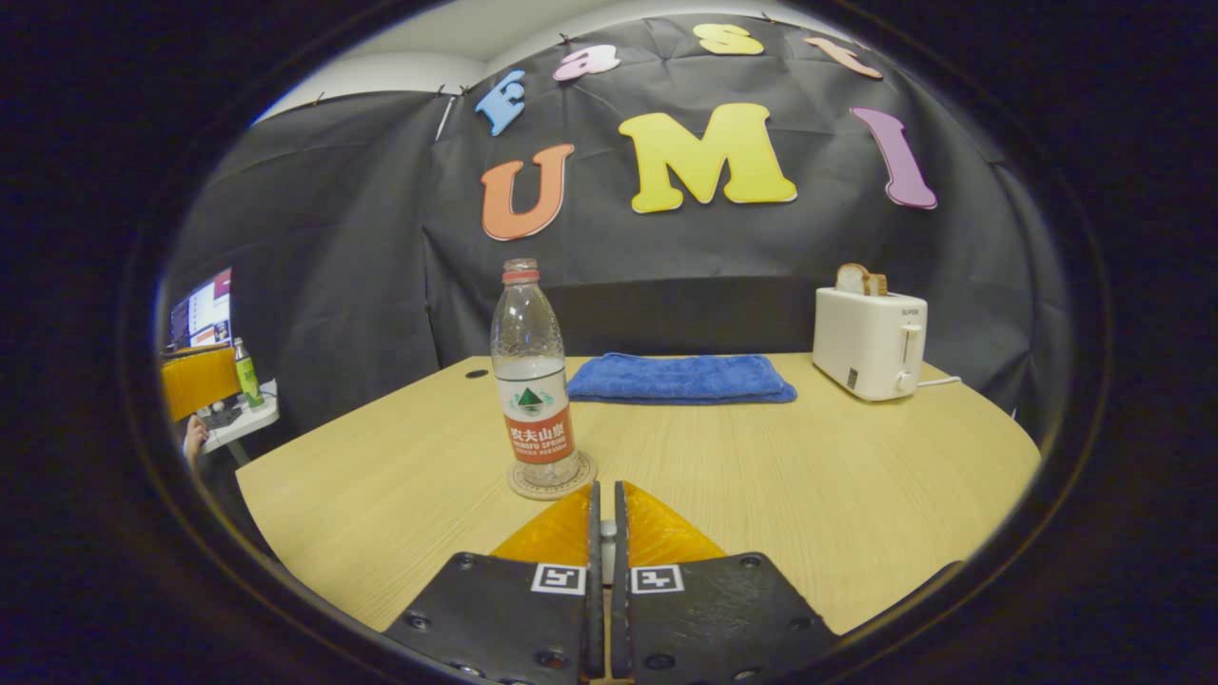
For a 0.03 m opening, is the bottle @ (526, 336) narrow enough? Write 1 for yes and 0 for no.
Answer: 0
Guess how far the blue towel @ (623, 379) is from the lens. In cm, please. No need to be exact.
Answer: 52 cm.
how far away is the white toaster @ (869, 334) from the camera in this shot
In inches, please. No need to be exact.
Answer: 12 in.
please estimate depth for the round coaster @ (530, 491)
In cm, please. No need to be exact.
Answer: 27 cm.
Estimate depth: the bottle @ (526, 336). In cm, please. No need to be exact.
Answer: 23 cm.
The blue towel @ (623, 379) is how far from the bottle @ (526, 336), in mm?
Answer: 307 mm.
